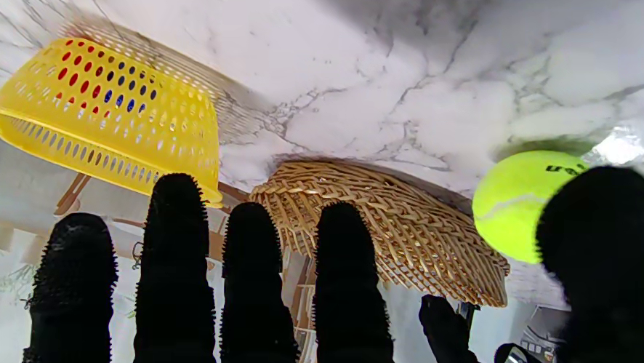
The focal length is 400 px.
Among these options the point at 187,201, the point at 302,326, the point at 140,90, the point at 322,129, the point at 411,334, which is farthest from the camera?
the point at 411,334

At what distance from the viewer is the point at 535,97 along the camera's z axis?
0.671 ft

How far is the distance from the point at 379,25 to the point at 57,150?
0.295 meters

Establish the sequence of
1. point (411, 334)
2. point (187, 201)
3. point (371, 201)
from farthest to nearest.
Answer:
point (411, 334) > point (371, 201) > point (187, 201)

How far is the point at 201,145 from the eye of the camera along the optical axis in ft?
0.844

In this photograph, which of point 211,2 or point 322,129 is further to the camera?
point 322,129

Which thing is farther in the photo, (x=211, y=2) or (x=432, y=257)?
(x=432, y=257)

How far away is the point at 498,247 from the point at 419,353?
3.888ft

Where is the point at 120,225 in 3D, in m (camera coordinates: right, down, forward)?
(-0.383, 0.083, 0.703)

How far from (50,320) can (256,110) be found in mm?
229

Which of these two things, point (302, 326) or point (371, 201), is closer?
point (371, 201)

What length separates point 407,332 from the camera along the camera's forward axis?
4.232ft

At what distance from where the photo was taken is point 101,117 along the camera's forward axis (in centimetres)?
21.3

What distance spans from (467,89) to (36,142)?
12.80 inches

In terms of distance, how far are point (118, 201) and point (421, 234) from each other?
59.0 centimetres

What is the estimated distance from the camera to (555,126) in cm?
22.5

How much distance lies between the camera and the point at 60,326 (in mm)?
83

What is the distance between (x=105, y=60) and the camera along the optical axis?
23.0 centimetres

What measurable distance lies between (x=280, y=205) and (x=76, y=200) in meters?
0.509

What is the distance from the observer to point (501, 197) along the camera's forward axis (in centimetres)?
23.7

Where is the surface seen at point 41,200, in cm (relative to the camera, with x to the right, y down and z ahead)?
(-48.3, 3.2, 61.8)

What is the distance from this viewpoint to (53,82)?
207 millimetres

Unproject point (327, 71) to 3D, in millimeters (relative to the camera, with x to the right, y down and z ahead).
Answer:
(2, -59, 221)
